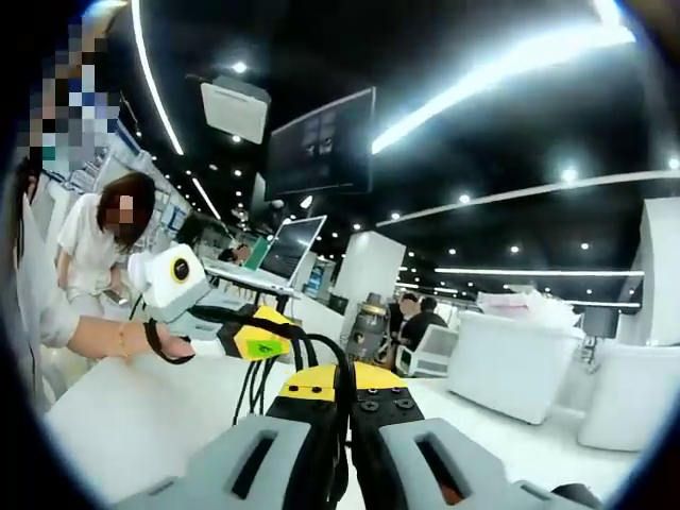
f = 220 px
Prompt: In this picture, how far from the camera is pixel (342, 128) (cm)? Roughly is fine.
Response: 66 cm

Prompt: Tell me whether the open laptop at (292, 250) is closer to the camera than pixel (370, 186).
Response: no

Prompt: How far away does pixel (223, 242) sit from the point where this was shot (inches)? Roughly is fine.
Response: 228 in

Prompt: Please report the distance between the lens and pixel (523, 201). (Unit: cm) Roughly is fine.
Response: 261 cm

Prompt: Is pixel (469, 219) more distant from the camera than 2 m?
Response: yes

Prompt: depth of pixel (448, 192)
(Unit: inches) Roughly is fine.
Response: 130 in

